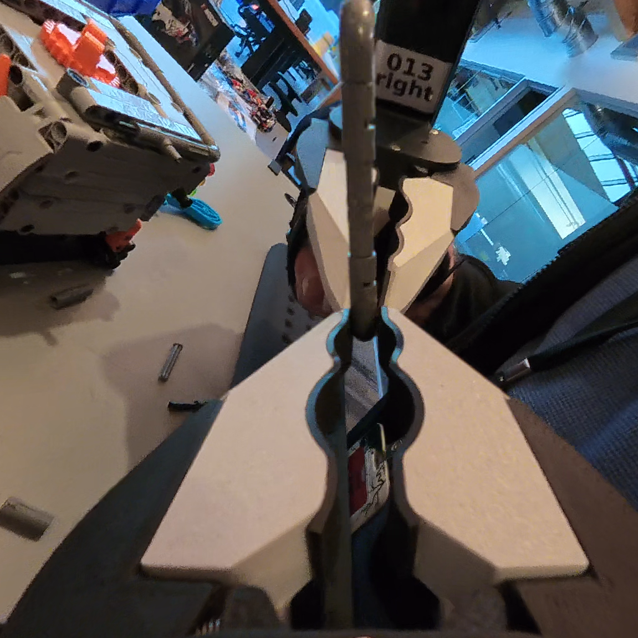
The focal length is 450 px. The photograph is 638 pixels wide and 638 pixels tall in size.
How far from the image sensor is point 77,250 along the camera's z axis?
0.885 feet

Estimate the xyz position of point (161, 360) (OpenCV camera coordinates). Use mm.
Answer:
(-90, 27, 274)

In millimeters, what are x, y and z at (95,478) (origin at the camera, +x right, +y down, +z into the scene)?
(-94, 71, 199)

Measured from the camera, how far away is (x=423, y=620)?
19.4 centimetres

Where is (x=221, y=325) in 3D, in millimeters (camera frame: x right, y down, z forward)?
(-69, 8, 340)

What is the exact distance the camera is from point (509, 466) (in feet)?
0.24

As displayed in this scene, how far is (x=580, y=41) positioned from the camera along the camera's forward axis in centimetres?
393.8

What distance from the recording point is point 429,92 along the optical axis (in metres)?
0.24

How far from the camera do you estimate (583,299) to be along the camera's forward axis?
26.7cm

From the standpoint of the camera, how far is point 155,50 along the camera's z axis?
0.62 metres

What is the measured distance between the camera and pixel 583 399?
220 mm

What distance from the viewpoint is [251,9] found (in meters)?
4.50

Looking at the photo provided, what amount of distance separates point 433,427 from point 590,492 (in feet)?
0.09
